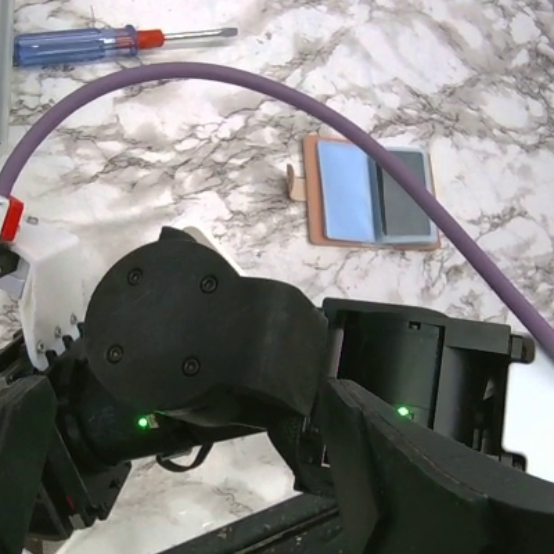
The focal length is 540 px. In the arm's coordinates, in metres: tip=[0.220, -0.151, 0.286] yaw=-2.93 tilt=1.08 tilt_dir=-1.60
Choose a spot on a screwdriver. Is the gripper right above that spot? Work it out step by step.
Screwdriver: pixel (65, 46)
Where the gripper would land: (161, 393)
Error right in the picture ≈ -0.004 m
Error up in the picture ≈ 0.268 m
Picture right, in the arm's axes = (cos(yaw), sin(yaw)) = (cos(-2.93), sin(-2.93)) = (-0.978, -0.210)
Picture up, in the arm's axes = (-sin(yaw), cos(yaw)) = (0.210, -0.978)
Move = error right × picture right + error up × picture up = -0.004 × (-0.978, -0.210) + 0.268 × (0.210, -0.978) = (0.060, -0.261) m
New position = tip + move = (0.220, -0.151) + (0.060, -0.261) = (0.280, -0.412) m
Length of the move = √(0.060² + (-0.261)²) = 0.268 m
Lined up (within 0.02 m)? 0.268 ≥ 0.02, so no
